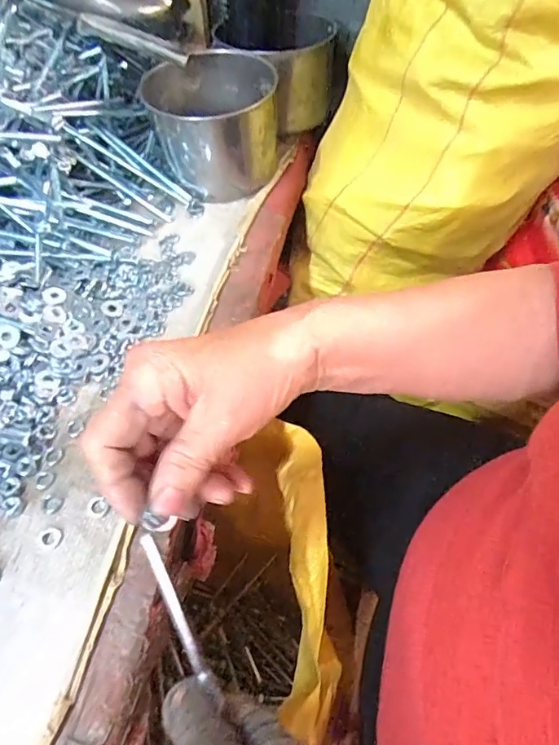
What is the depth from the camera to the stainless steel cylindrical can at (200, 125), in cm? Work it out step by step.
Edge pixels: (208, 50), (208, 202)
Real size across the view ≈ 16.1 cm
Size in pixels = 202 - 50 = 152 px
Focal length ≈ 500 px
Distance = focal length × real size / size in pixels = 500 × 16.1 / 152 = 53.0 cm
